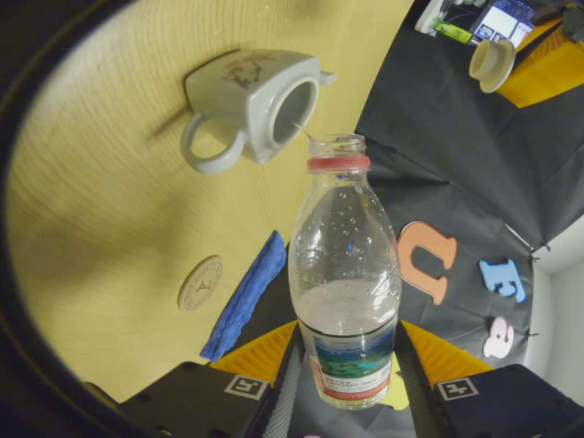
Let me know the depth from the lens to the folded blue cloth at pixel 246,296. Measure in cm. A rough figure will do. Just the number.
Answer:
42
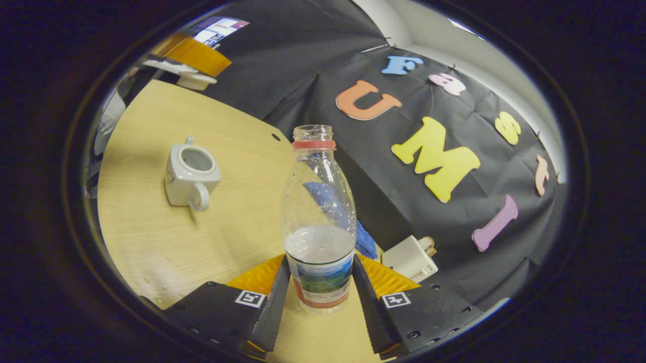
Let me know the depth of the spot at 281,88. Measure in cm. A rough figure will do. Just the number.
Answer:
73
